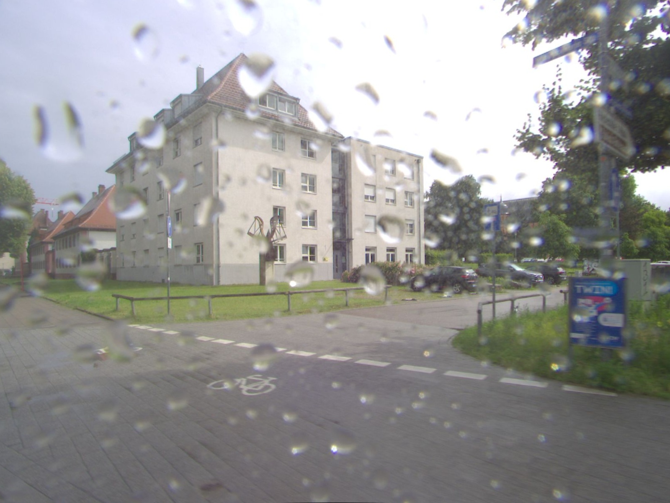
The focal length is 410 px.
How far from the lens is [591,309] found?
5439 mm

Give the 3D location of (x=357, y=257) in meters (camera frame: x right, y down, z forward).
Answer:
(1.98, 0.48, 36.29)

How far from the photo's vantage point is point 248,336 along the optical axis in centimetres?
893

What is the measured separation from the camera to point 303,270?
32.2 m

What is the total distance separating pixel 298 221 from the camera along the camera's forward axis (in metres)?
32.1

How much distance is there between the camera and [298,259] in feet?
105

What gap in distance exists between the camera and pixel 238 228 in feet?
93.6

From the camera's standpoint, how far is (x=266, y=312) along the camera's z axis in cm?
1312

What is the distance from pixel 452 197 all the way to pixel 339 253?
46.6m

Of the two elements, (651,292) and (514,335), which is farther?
(651,292)

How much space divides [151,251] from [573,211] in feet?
228

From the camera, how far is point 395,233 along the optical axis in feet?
132

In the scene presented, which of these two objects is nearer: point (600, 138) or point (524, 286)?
point (600, 138)

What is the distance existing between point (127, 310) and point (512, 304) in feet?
38.7

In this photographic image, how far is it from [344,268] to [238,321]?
25475 millimetres

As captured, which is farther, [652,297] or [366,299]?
[366,299]

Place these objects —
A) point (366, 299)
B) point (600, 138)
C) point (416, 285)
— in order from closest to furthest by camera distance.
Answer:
point (600, 138) < point (366, 299) < point (416, 285)

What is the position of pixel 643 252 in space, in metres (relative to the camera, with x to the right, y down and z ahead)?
(44.79, 0.22, 59.99)

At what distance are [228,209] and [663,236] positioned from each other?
63.7 metres

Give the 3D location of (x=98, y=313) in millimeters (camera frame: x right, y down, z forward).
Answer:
(-7730, 1948, 13346)

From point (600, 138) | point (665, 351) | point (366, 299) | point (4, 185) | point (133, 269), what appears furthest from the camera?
point (133, 269)

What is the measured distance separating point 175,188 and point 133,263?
1257cm

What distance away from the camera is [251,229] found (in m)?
29.2
